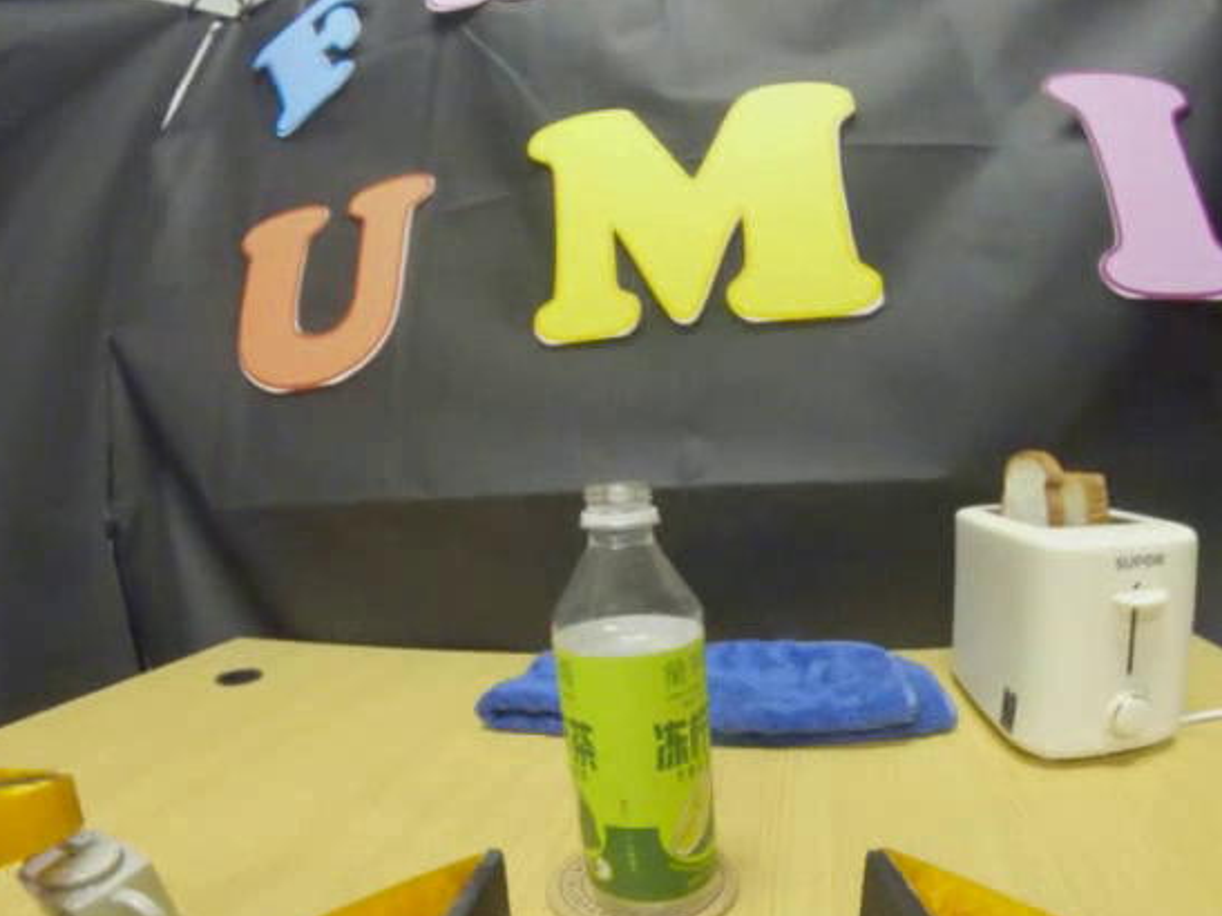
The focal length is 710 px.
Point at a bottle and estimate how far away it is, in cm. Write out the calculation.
Location: (624, 624)
Endpoints: (561, 706), (706, 696)
Apparent size = sqrt((706 - 561)^2 + (706 - 696)^2) = 145 px
Actual size: about 5.7 cm
Distance from the camera = focal length * actual size / apparent size = 710 * 5.7 / 145 = 27.9 cm
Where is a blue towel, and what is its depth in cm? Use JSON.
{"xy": [791, 691], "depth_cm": 51.1}
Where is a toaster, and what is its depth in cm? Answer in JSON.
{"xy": [1071, 590], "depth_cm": 38.1}
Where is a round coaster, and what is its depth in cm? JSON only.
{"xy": [573, 897], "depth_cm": 30.6}
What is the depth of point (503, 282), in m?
0.701
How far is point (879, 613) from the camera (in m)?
0.662
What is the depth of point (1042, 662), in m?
0.402
